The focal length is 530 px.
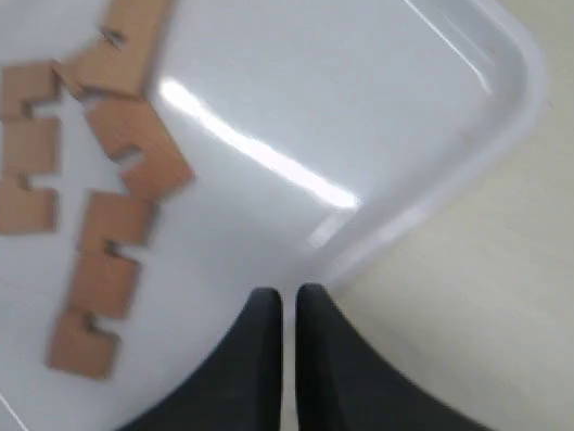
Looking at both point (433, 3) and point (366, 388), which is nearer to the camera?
point (366, 388)

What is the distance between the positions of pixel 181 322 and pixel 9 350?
7.3cm

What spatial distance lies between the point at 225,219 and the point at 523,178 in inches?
4.45

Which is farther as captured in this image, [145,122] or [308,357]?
[145,122]

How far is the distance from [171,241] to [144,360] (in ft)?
0.16

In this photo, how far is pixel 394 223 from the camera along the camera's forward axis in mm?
198

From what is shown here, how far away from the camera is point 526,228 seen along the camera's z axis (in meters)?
0.20

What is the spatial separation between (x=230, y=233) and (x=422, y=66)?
98 mm

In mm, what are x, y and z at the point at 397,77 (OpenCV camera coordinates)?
(42, -53, 206)

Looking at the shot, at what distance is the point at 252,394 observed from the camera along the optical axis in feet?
0.24

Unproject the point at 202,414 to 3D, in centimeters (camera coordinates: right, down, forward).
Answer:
(-1.1, 2.5, 6.7)

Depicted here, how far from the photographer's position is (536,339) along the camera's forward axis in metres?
0.20

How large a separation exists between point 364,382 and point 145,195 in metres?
0.15

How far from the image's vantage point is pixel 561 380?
20.2cm

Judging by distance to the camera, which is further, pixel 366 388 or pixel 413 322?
pixel 413 322

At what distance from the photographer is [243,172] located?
0.692ft

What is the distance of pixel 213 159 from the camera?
8.37 inches

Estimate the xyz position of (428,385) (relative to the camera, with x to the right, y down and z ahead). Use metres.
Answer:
(0.053, 0.064, 0.205)

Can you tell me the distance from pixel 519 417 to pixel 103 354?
0.517ft

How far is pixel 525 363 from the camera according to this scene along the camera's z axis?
0.20 meters

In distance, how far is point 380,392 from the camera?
0.243ft
